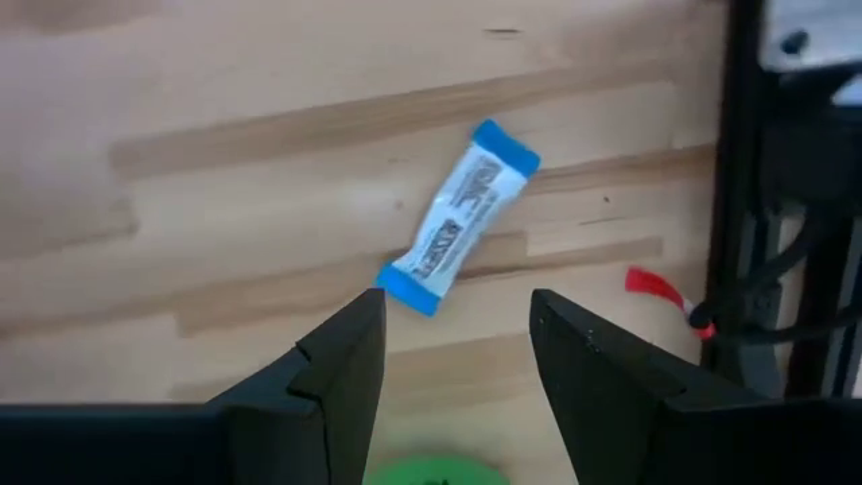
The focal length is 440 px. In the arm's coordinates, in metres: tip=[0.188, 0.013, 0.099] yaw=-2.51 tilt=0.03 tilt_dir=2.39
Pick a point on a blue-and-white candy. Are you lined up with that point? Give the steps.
Blue-and-white candy: at (458, 232)
Going straight down, the gripper lands at: (450, 197)
Gap right in the picture ≈ 0.004 m
Gap up in the picture ≈ -0.017 m
Picture right, in the arm's axes = (cos(yaw), sin(yaw)) = (cos(-2.51), sin(-2.51)) = (-0.807, -0.590)
Picture up, in the arm's axes = (-sin(yaw), cos(yaw)) = (0.590, -0.807)
Move = gap right × picture right + gap up × picture up = 0.004 × (-0.807, -0.590) + (-0.017) × (0.590, -0.807) = (-0.013, 0.011) m
Goal = tip + move = (0.188, 0.013) + (-0.013, 0.011) = (0.175, 0.024) m
Length of the move = √((-0.013)² + 0.011²) = 0.017 m
Lined up (within 0.02 m)? 0.017 < 0.02, so yes
